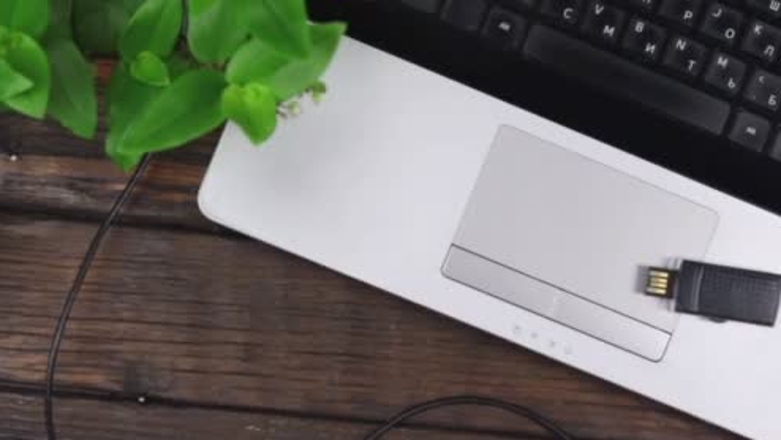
<question>Camera distance of the green leaf located at column 283, row 65?</question>
<answer>That's 0.507 m.</answer>
<question>gripper aperture needed for the green leaf located at column 283, row 65?</question>
<answer>Looks like 0.022 m.</answer>
<question>What is the maximum extent of the keyboard key located at column 625, row 79?</question>
<answer>I'd say 0.086 m.</answer>
<question>Estimate the distance between the camera and the keyboard key located at column 625, row 79.</question>
<answer>0.551 m or so.</answer>
